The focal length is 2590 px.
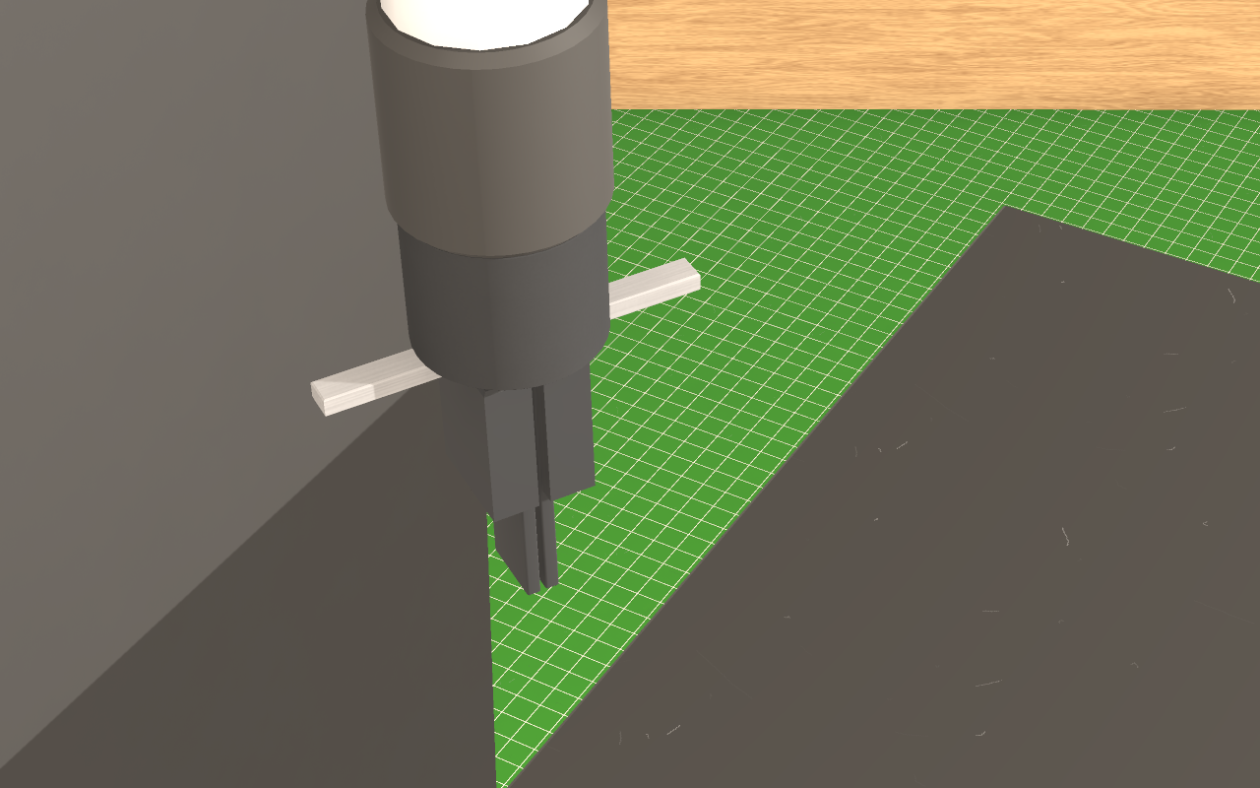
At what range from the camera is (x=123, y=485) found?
1.258 meters

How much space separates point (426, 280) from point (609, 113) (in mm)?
67

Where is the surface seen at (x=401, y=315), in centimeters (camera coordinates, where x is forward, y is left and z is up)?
(144.7, 12.8, 4.4)

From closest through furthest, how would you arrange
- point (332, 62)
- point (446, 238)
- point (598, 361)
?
point (446, 238), point (332, 62), point (598, 361)

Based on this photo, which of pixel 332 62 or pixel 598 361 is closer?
pixel 332 62

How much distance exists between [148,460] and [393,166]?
0.632 meters

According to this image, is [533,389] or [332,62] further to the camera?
[332,62]

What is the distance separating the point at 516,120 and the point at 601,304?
0.259 feet

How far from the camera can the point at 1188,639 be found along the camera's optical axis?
102.8cm

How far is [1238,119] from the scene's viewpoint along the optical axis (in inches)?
117.09

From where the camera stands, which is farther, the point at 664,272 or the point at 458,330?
the point at 664,272

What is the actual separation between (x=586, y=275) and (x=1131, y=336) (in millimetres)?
554

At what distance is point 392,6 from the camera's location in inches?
25.28

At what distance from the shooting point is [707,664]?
101.5 cm

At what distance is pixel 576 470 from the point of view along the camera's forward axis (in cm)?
74.6

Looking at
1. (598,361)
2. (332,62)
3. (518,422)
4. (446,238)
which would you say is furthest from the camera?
(598,361)

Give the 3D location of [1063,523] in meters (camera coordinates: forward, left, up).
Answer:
(1.085, -0.182, -0.054)

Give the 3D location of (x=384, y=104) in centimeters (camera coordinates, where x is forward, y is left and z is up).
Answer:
(65.9, 6.3, 7.4)

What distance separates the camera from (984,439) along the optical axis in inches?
44.46

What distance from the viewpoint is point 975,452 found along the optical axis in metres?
1.122

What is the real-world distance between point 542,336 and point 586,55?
8.4cm

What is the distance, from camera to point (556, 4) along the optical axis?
2.088 ft

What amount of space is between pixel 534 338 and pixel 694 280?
0.068 meters
